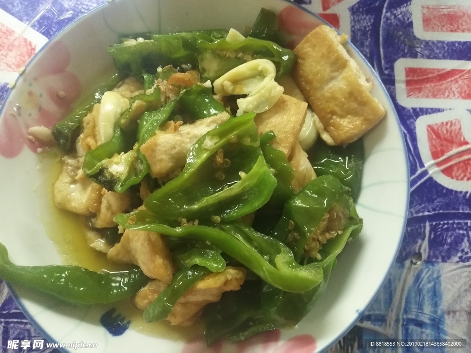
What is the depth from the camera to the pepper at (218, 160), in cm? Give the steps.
Opposite edges: (143, 205), (263, 157)
Actual size across the line of sight ≈ 7.9 cm
Size in pixels = √((263 − 143)² + (205 − 157)²) = 129 px
Focal length ≈ 350 px
Distance from the camera = focal length × actual size ÷ size in pixels = 350 × 7.9 ÷ 129 = 21.4 cm
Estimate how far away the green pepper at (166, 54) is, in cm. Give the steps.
Opposite edges: (107, 50), (226, 32)
Actual size across the line of sight ≈ 8.4 cm
Size in pixels = √((226 − 107)² + (50 − 32)²) = 120 px
Distance from the camera = focal length × actual size ÷ size in pixels = 350 × 8.4 ÷ 120 = 24.5 cm
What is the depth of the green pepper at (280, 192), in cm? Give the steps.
Opposite edges: (272, 131), (264, 234)
Actual size across the line of sight ≈ 6.7 cm
Size in pixels = √((272 − 264)² + (234 − 131)²) = 103 px
Distance from the camera = focal length × actual size ÷ size in pixels = 350 × 6.7 ÷ 103 = 22.8 cm
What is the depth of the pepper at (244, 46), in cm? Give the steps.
Opposite edges: (199, 41), (288, 72)
Actual size across the line of sight ≈ 6.4 cm
Size in pixels = √((288 − 199)² + (72 − 41)²) = 94 px
Distance from the camera = focal length × actual size ÷ size in pixels = 350 × 6.4 ÷ 94 = 23.8 cm
